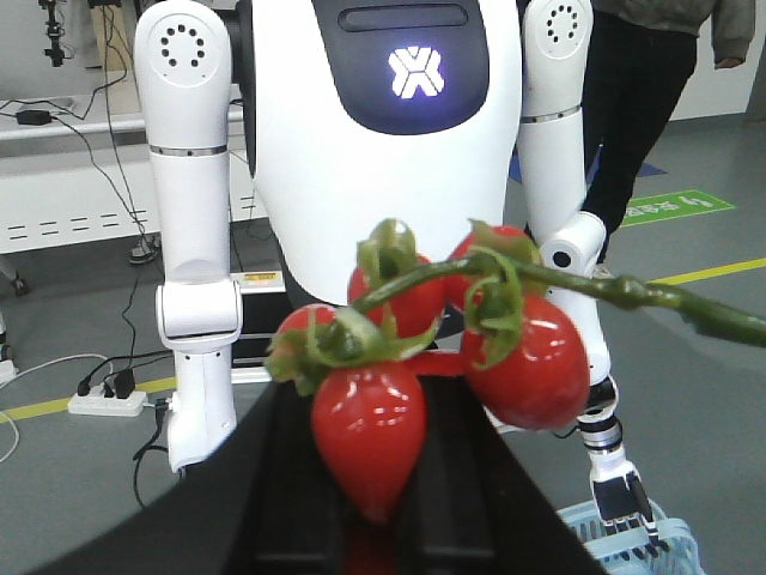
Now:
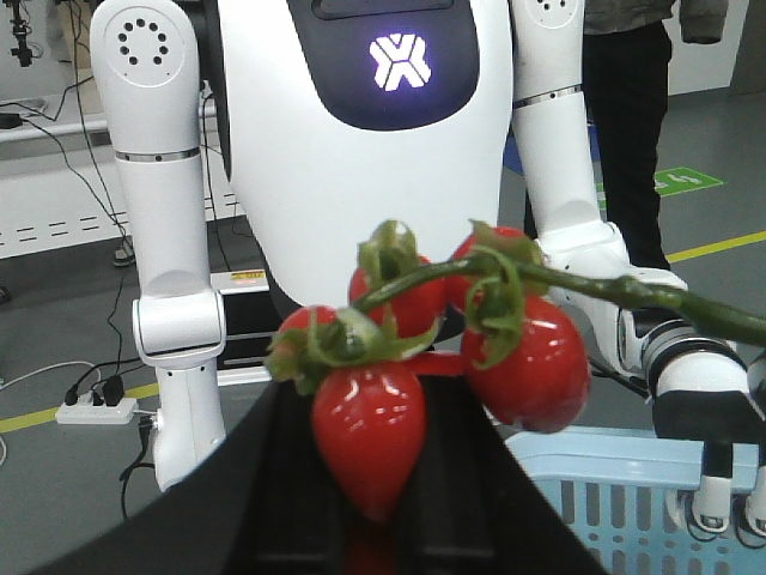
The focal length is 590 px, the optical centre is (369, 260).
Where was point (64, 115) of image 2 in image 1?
[92, 114]
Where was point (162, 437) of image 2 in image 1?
[176, 419]
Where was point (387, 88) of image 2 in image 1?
[403, 96]
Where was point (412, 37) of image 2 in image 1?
[428, 50]
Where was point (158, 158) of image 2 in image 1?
[189, 153]
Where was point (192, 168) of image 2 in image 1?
[220, 163]
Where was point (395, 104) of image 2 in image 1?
[410, 111]
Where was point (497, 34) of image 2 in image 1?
[507, 50]
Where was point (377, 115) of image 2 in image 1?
[393, 120]
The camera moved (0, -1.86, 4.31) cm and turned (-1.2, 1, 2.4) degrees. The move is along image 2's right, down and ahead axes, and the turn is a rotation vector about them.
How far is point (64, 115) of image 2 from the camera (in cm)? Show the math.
In image 1: (92, 114)
Lens distortion: small
Without the rotation = (92, 114) rotated by (1.2, -1, -2.4) degrees = (72, 112)
Parallax in x = 72 - 64 = 8 px, too small to triangulate
Depth by eye ≈ 186.8 cm
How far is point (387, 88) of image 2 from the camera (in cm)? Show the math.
In image 1: (403, 96)
Lens distortion: small
Without the rotation = (403, 96) rotated by (1.2, -1, -2.4) degrees = (386, 82)
Parallax in y = 82 - 88 = -6 px, too small to triangulate
Depth by eye ≈ 53.6 cm
